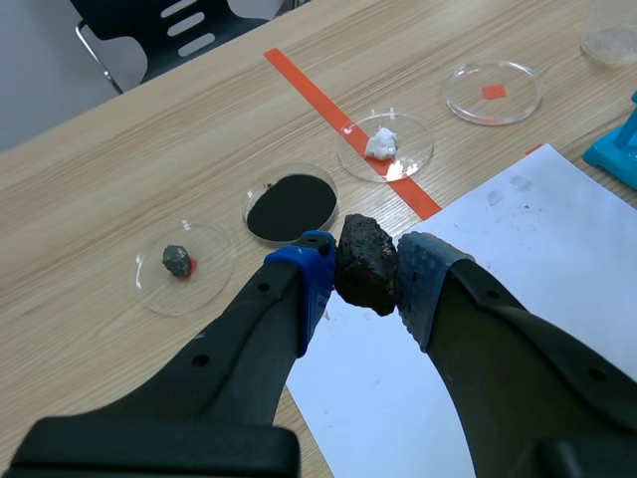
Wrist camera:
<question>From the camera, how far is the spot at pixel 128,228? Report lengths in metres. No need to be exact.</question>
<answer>0.36 m.</answer>
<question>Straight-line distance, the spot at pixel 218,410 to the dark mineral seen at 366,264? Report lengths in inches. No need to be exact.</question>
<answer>3 in.</answer>
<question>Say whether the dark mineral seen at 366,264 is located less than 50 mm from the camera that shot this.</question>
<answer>No.</answer>
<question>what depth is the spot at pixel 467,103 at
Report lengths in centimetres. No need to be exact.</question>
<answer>38 cm.</answer>
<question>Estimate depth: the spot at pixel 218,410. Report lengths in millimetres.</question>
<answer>67 mm.</answer>
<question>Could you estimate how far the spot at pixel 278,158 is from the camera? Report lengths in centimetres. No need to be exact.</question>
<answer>38 cm.</answer>
